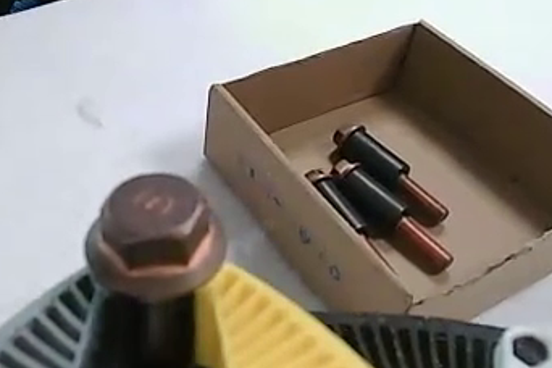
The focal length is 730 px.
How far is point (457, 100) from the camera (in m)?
0.435
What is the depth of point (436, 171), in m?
0.417
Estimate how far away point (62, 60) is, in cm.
46.5
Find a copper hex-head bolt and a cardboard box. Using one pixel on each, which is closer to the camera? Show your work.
Copper hex-head bolt: at (154, 247), depth ≈ 10.1 cm
Cardboard box: at (535, 194), depth ≈ 40.4 cm
Comparison: 10.1 < 40.4
Closer to the camera: copper hex-head bolt
